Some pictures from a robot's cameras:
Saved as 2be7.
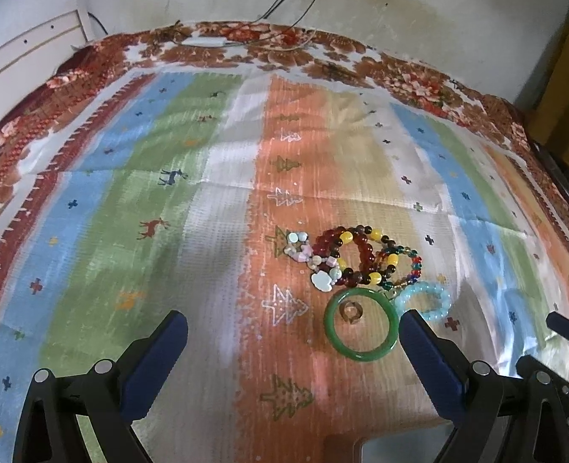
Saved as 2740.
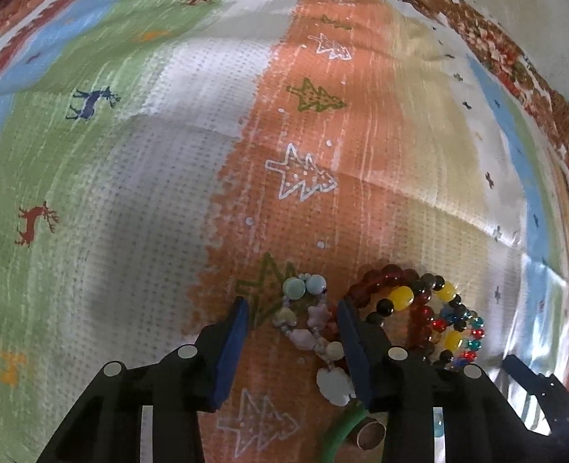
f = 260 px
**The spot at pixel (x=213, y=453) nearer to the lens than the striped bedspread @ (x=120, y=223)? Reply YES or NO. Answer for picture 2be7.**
YES

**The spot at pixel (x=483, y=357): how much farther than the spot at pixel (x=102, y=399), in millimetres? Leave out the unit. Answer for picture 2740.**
100

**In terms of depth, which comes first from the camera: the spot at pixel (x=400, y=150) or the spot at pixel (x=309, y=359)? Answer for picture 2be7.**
spot at pixel (x=309, y=359)

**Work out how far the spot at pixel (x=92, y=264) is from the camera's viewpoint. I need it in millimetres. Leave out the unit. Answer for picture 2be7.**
212

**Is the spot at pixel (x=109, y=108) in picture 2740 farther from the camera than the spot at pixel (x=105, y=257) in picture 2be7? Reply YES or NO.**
NO

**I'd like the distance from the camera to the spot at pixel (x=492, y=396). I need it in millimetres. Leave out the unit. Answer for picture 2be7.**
44

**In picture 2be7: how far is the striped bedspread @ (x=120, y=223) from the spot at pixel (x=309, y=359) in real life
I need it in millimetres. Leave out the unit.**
239

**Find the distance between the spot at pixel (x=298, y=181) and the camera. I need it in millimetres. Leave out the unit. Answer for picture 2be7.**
337

